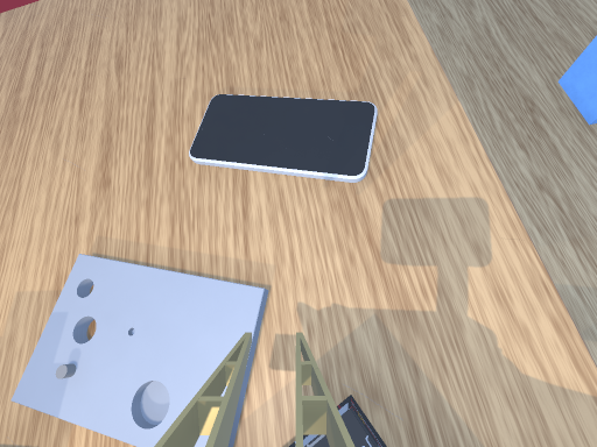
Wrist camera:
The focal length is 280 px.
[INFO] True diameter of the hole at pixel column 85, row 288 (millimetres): 14 mm
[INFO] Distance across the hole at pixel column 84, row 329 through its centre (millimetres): 18 mm
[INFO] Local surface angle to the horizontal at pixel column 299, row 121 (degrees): 0°
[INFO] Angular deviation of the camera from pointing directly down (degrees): 23°
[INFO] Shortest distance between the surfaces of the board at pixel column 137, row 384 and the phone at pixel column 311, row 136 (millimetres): 90 mm
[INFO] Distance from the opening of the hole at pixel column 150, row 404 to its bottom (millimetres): 8 mm
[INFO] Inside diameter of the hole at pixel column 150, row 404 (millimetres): 25 mm
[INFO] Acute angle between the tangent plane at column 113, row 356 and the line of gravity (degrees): 90°
